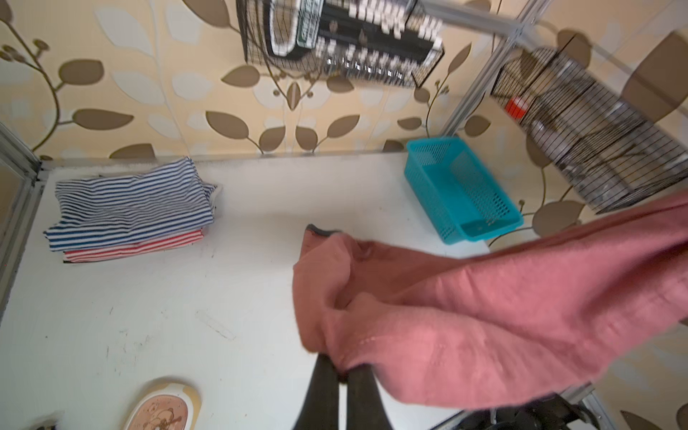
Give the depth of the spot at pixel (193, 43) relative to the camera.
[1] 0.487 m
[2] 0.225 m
[1]
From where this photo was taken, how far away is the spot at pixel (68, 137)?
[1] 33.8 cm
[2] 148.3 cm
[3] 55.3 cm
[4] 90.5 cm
[3]
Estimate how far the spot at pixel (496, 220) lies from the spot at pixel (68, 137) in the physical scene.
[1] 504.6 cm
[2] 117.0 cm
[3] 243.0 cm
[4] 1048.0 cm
[2]
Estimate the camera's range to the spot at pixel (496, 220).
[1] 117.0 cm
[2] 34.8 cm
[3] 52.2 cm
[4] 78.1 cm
[4]
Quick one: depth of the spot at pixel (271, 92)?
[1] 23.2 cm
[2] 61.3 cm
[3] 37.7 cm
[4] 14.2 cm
[2]
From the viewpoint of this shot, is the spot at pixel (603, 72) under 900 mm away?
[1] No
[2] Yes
[2]
